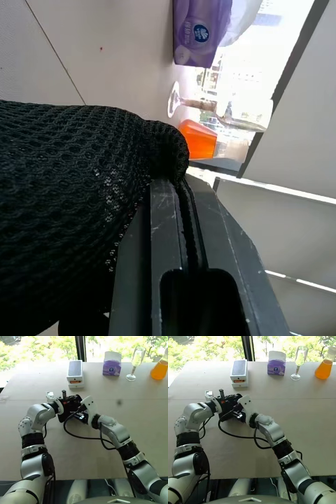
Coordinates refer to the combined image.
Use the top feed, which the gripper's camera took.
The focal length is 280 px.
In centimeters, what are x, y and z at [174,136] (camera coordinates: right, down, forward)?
(0.2, -1.1, 9.7)

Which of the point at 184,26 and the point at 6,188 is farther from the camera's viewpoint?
the point at 184,26

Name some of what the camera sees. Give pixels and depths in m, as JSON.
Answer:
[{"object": "black drawstring pouch", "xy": [31, 211], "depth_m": 0.058}]

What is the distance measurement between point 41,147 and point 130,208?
0.03 meters

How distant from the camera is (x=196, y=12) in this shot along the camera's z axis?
36.0 centimetres

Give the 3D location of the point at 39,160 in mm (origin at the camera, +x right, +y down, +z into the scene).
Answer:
(-31, -2, 66)

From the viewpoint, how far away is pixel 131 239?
67 millimetres

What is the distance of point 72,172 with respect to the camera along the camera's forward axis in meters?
0.07

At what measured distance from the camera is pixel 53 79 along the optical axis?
6.19 inches

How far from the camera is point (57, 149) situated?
0.07 m

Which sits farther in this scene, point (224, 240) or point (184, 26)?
point (184, 26)

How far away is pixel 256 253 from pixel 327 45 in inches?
33.70

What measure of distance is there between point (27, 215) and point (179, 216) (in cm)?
3.7

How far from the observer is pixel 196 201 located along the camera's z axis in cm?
7.5

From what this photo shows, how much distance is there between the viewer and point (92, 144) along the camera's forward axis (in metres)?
0.08

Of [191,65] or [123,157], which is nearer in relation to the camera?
[123,157]

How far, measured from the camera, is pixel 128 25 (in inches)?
9.48

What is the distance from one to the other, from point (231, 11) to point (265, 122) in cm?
19.9
